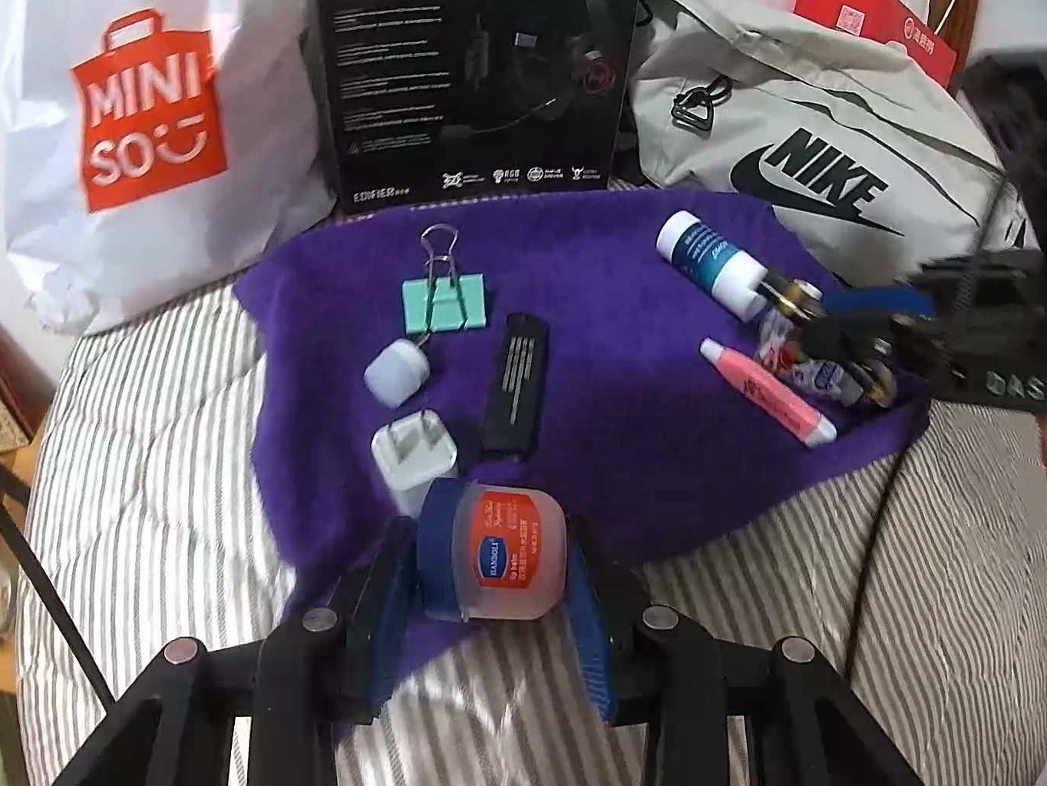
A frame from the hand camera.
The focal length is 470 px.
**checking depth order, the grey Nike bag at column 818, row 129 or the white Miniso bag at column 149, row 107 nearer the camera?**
the white Miniso bag

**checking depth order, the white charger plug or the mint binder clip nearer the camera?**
the white charger plug

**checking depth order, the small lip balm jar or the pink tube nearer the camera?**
the small lip balm jar

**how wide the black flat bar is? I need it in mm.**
~24 millimeters

